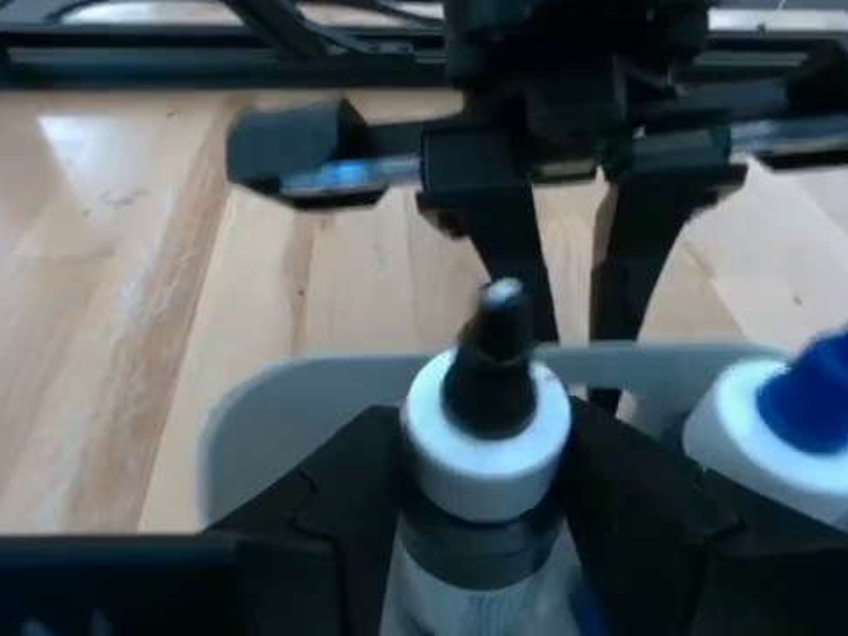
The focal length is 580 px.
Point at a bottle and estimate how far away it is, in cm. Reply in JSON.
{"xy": [484, 412], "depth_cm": 8.7}
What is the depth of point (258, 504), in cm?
6.6
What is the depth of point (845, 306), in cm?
24.2
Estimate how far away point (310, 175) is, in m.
0.143
